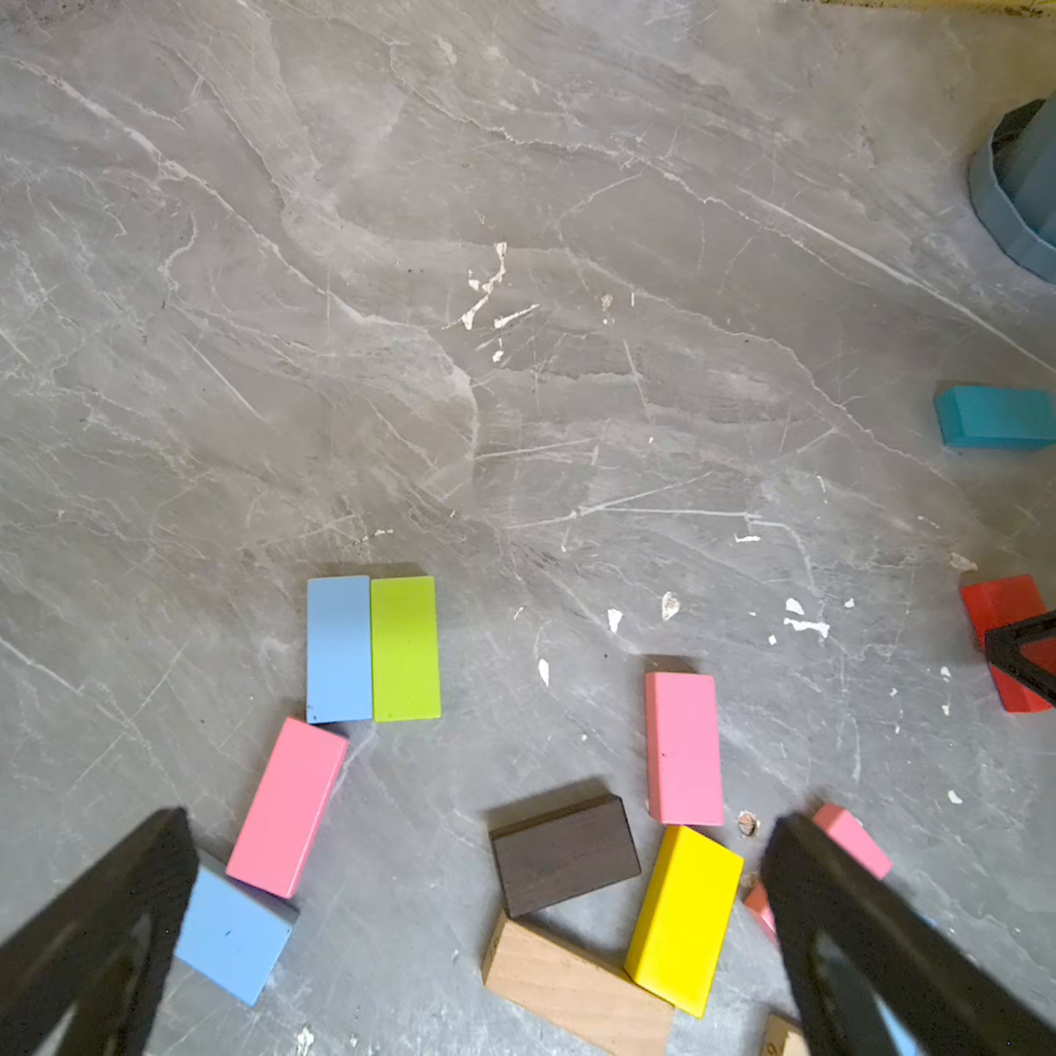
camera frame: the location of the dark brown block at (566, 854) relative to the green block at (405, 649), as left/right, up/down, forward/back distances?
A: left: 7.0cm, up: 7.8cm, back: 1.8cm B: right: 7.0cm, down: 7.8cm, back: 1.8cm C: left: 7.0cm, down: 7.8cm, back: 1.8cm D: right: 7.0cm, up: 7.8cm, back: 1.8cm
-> B: right: 7.0cm, down: 7.8cm, back: 1.8cm
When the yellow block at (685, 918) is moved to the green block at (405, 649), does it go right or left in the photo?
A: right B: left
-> B: left
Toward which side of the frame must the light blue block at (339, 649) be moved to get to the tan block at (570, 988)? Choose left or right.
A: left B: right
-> B: right
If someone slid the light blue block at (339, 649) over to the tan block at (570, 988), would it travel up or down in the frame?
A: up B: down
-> B: down
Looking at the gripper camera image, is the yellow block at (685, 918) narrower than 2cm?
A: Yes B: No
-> B: No
